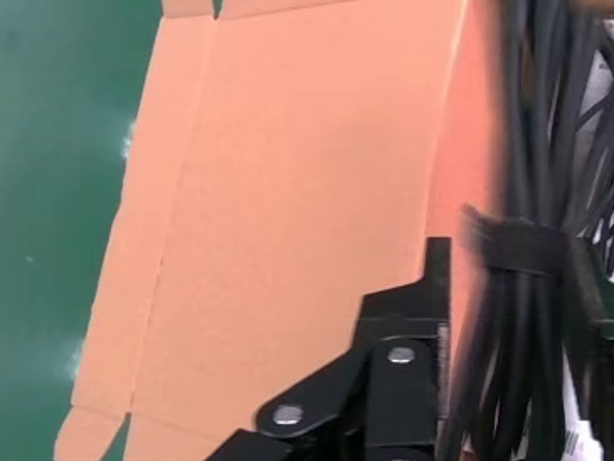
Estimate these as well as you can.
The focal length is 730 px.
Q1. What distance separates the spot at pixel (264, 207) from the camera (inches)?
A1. 15.4

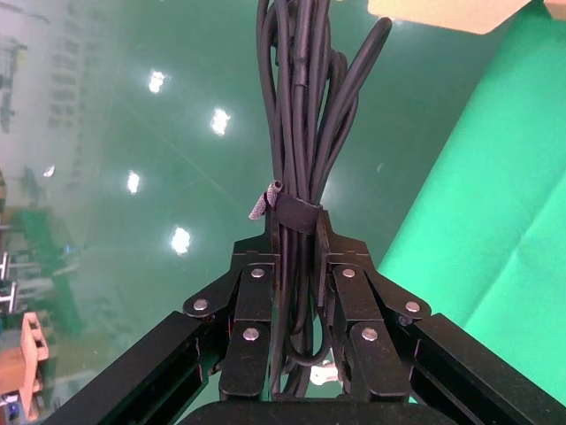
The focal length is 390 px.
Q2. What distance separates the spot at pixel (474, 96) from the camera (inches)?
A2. 15.9

